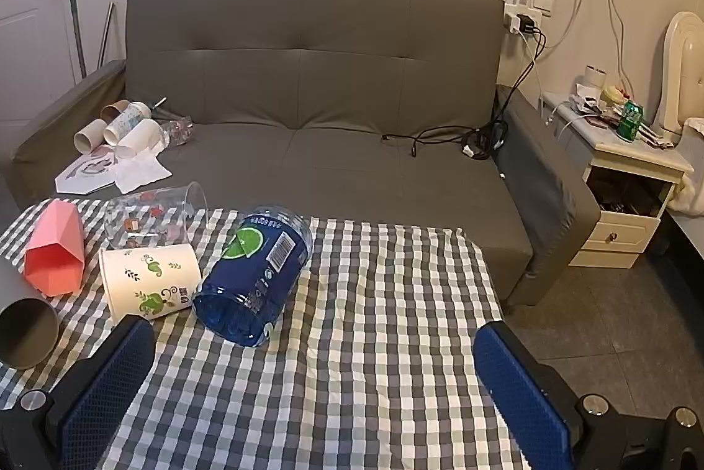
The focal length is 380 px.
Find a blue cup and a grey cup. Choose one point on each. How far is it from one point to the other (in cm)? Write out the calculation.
Blue cup: at (242, 295), depth: about 26.0 cm
Grey cup: at (14, 317), depth: about 26.7 cm
Gap in the image plane: about 23.8 cm
Depth gap = 26.7 - 26.0 = 0.7 cm
Straight-line distance = sqrt(gap in the image plane^2 + depth gap^2) = sqrt(23.8^2 + 0.7^2) = 23.8 cm
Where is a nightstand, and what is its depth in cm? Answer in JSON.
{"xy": [608, 166], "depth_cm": 83.4}
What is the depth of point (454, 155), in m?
1.00
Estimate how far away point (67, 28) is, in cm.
112.8
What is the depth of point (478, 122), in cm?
104.0
